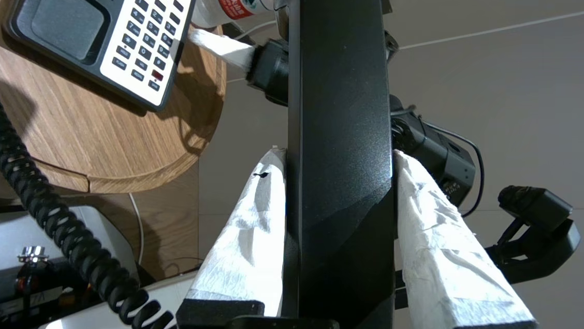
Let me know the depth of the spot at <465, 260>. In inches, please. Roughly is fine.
Close to 3 in.
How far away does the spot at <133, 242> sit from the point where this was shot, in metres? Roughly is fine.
That's 1.10 m.
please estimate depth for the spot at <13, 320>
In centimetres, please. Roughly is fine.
Roughly 57 cm from the viewpoint.
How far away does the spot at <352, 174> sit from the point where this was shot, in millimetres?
That's 101 mm.
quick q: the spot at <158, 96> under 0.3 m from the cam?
no
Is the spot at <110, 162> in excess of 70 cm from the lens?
no
